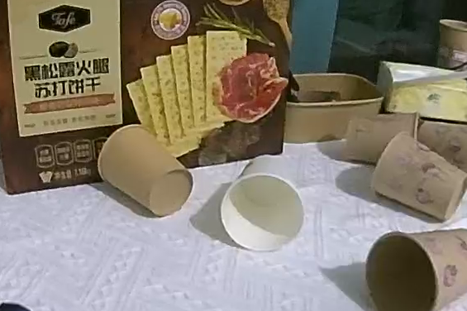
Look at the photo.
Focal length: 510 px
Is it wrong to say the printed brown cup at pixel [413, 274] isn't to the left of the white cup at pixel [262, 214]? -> no
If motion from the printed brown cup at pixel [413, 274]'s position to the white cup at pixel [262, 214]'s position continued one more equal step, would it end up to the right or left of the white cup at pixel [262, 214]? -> left
